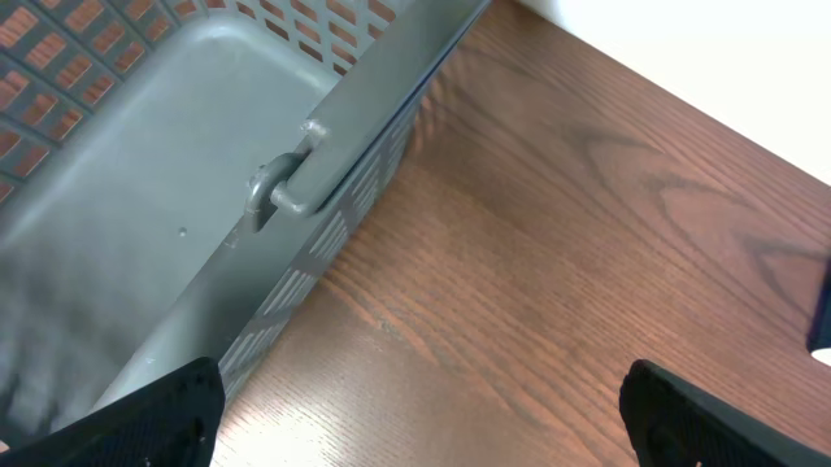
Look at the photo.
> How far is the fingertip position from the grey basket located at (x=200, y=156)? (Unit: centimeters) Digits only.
35.8
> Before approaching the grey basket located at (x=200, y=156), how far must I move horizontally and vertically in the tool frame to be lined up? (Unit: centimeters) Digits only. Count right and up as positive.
-19.7, -3.0
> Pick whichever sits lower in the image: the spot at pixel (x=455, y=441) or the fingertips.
the spot at pixel (x=455, y=441)
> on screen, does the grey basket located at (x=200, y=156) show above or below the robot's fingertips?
above
